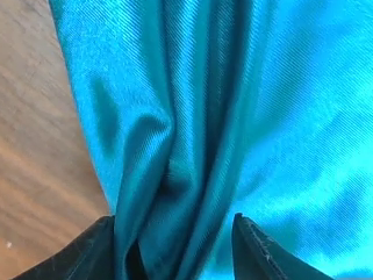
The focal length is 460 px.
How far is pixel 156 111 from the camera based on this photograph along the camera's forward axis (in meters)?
0.13

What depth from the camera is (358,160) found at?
0.480 ft

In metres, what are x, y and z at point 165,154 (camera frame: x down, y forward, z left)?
(0.004, 0.131, 0.006)

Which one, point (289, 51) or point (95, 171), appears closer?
point (289, 51)

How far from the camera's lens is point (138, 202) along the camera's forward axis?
13.4 centimetres

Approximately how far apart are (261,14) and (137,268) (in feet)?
0.27

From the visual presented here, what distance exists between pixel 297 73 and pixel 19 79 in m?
0.09

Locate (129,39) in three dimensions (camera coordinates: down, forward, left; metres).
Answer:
(-0.026, 0.121, 0.015)

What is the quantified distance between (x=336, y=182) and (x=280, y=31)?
54 millimetres

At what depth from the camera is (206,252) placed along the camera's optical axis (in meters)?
0.15

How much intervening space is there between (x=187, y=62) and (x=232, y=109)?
1.9 centimetres

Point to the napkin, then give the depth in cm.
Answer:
(355, 94), 13.7 cm

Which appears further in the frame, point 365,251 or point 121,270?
point 365,251

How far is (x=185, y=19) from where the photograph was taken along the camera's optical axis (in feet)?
0.40

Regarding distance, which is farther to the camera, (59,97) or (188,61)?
(59,97)

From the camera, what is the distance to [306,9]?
126 millimetres

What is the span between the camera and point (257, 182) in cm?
14.9

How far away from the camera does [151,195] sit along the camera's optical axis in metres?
0.14
